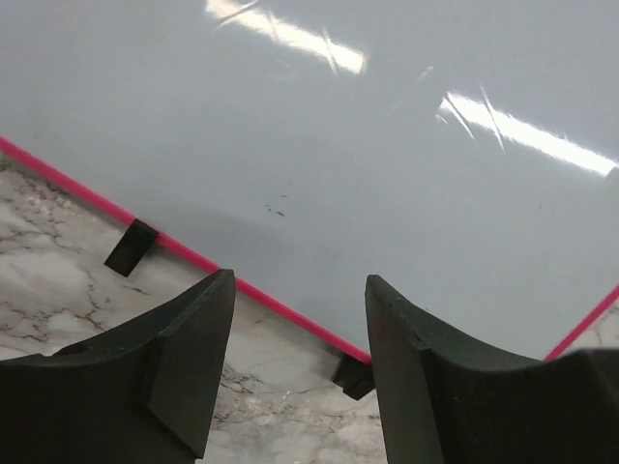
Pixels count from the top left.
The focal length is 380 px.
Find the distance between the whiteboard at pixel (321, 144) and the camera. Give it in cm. 18.1
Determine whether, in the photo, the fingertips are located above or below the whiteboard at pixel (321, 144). below
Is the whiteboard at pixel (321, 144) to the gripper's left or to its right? right
